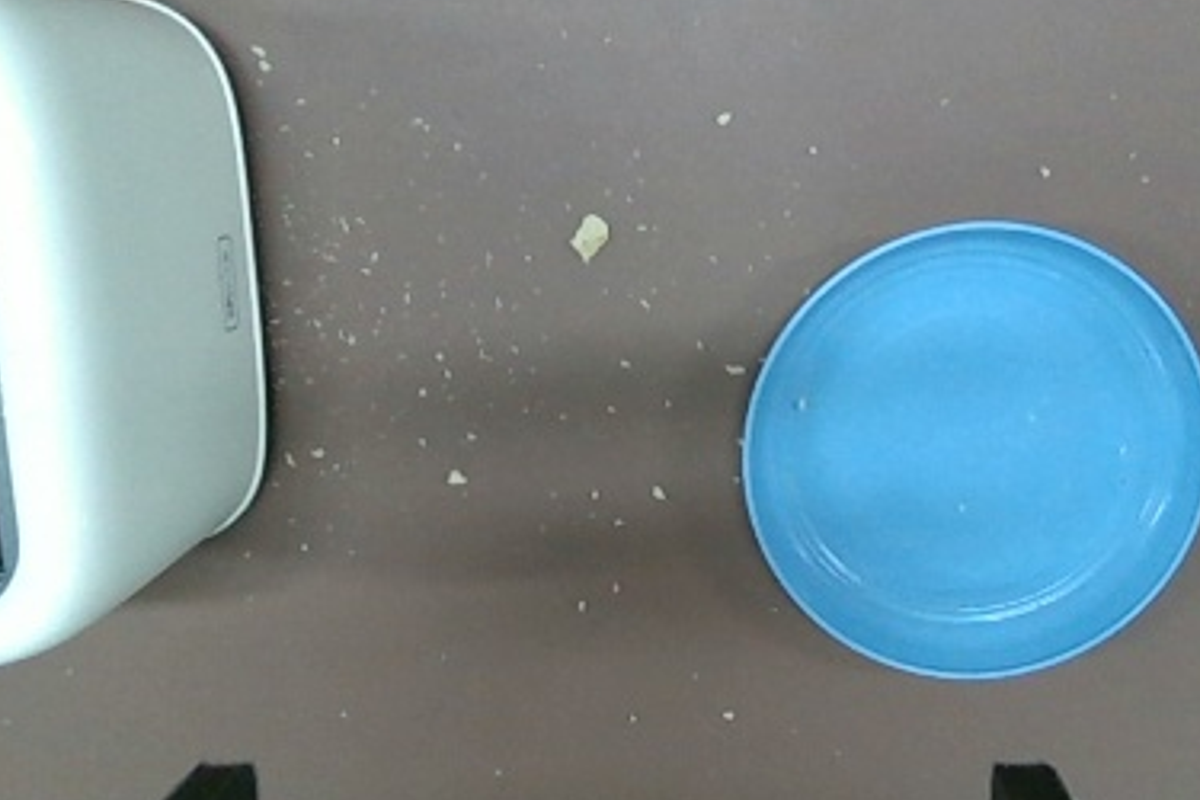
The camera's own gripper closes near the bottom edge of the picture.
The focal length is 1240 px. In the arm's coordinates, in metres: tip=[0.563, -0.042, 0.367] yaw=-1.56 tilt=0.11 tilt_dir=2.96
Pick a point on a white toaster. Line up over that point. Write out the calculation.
White toaster: pixel (4, 148)
Going straight down, the gripper lands at: (701, 299)
Offset right in the image ≈ -0.201 m
Offset up in the image ≈ 0.077 m
Image right, in the arm's axes = (cos(yaw), sin(yaw)) = (cos(-1.56), sin(-1.56)) = (0.011, -1.000)
Image up, in the arm's axes = (-sin(yaw), cos(yaw)) = (1.000, 0.011)
Move = offset right * image right + offset up * image up = -0.201 * (0.011, -1.000) + 0.077 * (1.000, 0.011) = (0.075, 0.202) m
Target = tip + move = (0.563, -0.042) + (0.075, 0.202) = (0.638, 0.160) m
Distance to move = sqrt(0.075^2 + 0.202^2) = 0.215 m
Already lined up (within 0.02 m)? 0.215 >= 0.02, so no
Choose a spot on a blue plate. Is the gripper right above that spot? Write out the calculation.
Blue plate: pixel (977, 459)
Going straight down, the gripper lands at: (701, 299)
Offset right in the image ≈ 0.118 m
Offset up in the image ≈ -0.071 m
Image right, in the arm's axes = (cos(yaw), sin(yaw)) = (cos(-1.56), sin(-1.56)) = (0.011, -1.000)
Image up, in the arm's axes = (-sin(yaw), cos(yaw)) = (1.000, 0.011)
Move = offset right * image right + offset up * image up = 0.118 * (0.011, -1.000) + (-0.071) * (1.000, 0.011) = (-0.070, -0.119) m
Target = tip + move = (0.563, -0.042) + (-0.070, -0.119) = (0.493, -0.161) m
Distance to move = sqrt((-0.070)^2 + (-0.119)^2) = 0.138 m
Lined up (within 0.02 m)? 0.138 >= 0.02, so no
